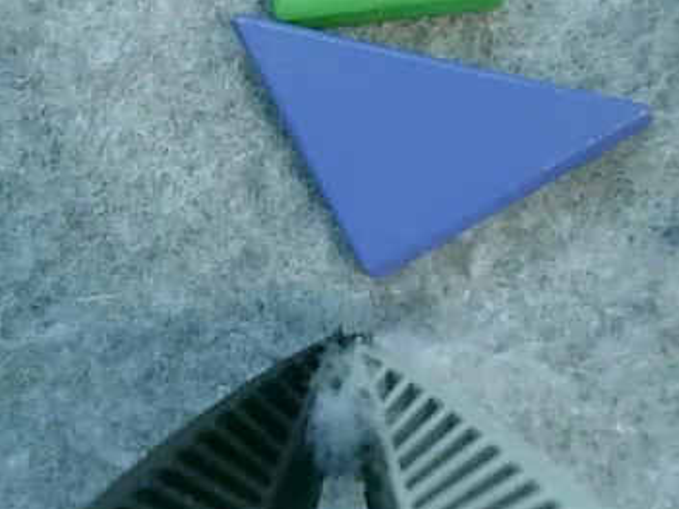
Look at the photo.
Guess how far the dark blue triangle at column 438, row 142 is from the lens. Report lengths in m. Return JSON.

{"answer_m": 0.125}

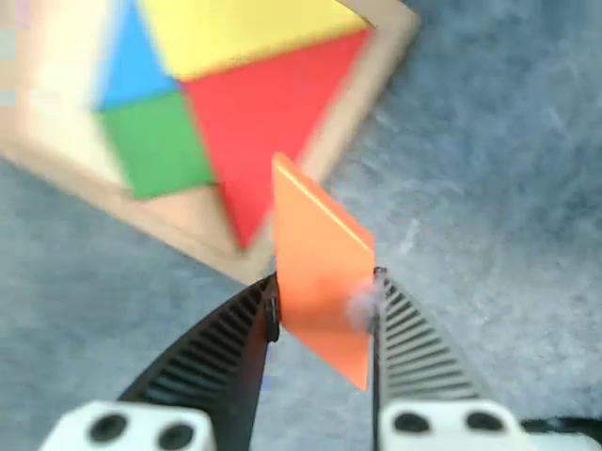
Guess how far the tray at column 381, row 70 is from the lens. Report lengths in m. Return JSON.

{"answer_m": 0.143}

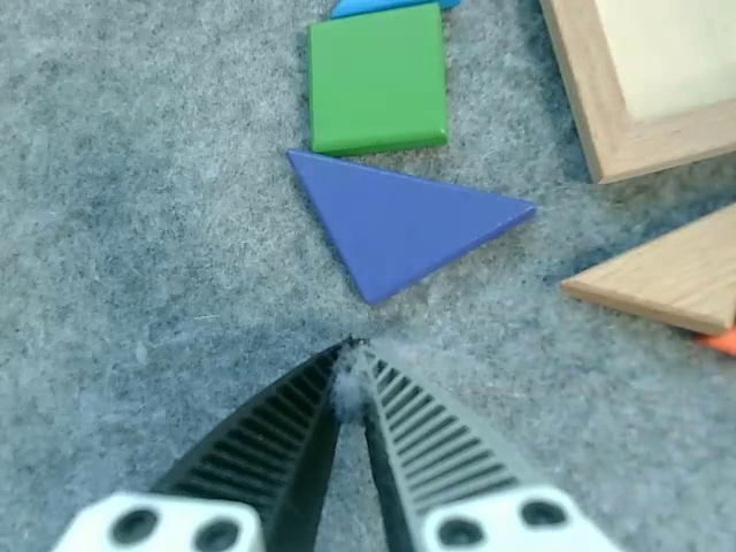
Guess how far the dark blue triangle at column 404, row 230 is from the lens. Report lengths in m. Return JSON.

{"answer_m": 0.127}

